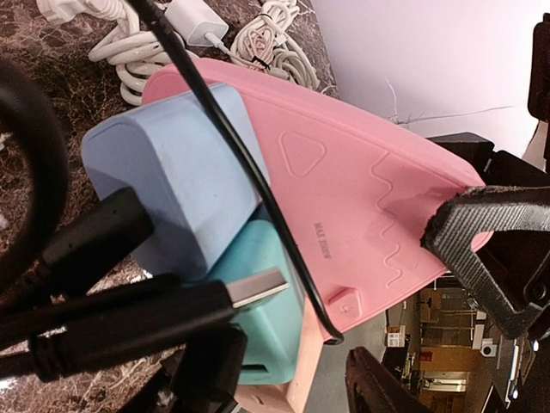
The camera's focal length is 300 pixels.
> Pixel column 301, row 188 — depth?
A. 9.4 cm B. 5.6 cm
A
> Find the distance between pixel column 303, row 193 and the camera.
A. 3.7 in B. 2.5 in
A
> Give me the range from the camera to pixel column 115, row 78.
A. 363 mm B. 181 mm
B
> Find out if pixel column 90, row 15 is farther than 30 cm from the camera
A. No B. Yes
A
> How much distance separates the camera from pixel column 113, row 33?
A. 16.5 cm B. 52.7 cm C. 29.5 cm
A
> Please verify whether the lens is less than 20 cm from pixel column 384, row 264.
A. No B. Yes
B
